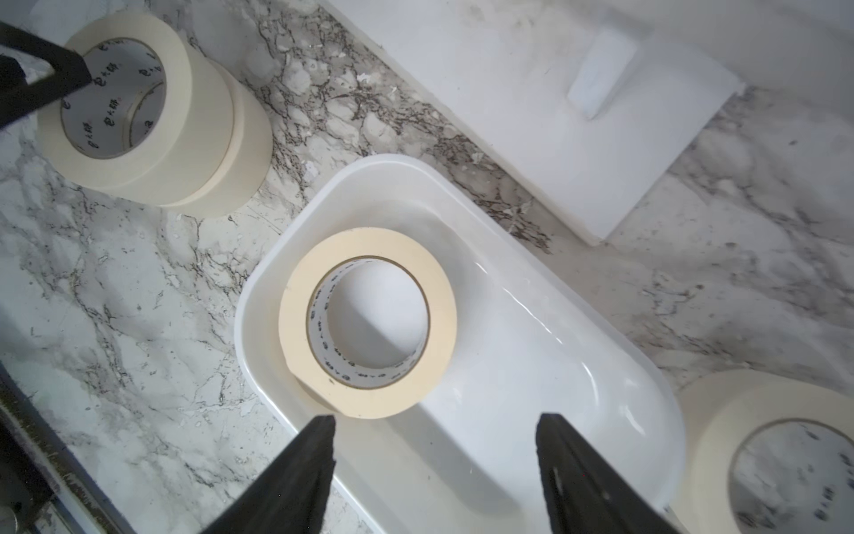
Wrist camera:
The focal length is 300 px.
To be level with the art tape roll at (372, 392), the gripper must still advance 65 millimeters.
With the gripper as reference, the art tape roll at (372, 392) sits to the left.
